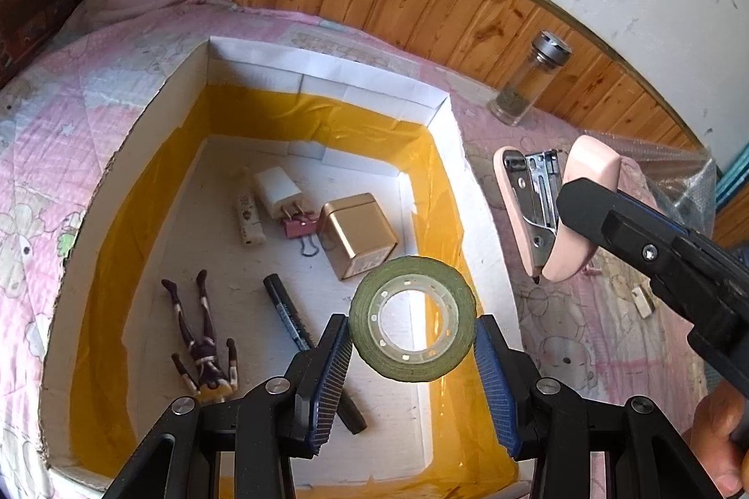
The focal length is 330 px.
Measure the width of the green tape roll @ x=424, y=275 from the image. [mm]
The green tape roll @ x=424, y=275: about 47 millimetres.
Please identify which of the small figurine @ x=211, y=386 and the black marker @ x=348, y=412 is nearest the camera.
The nearer one is the small figurine.
